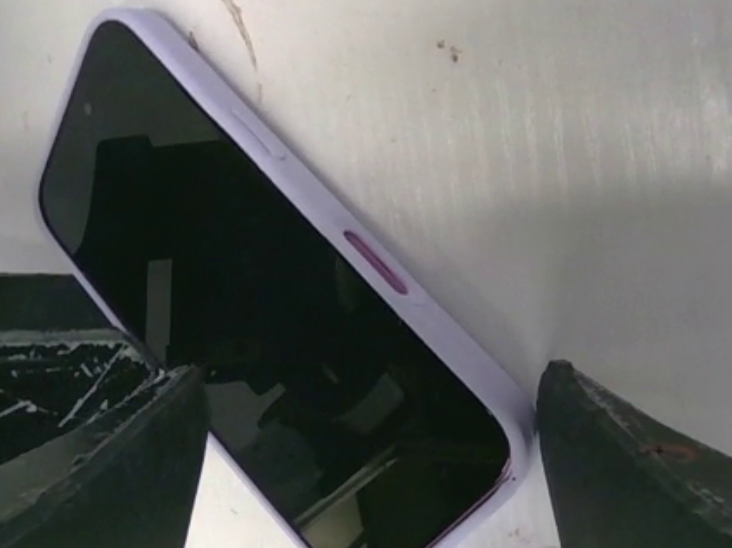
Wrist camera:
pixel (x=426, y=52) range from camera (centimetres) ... 15.6
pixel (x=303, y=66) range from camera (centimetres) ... 17.5
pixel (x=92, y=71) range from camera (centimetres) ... 20.2
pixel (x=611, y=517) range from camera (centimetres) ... 10.5
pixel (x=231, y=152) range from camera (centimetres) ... 18.1
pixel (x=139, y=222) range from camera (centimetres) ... 20.5
